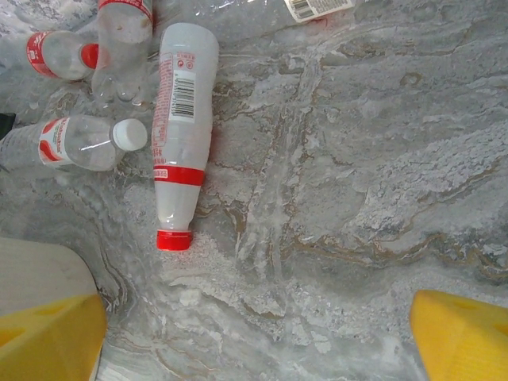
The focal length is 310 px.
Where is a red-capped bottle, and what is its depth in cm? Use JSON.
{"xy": [181, 119], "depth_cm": 26.8}
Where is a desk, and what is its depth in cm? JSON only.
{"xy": [381, 159], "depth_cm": 23.2}
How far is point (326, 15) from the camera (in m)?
0.28
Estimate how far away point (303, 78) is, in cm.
27.8
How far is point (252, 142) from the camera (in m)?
0.29
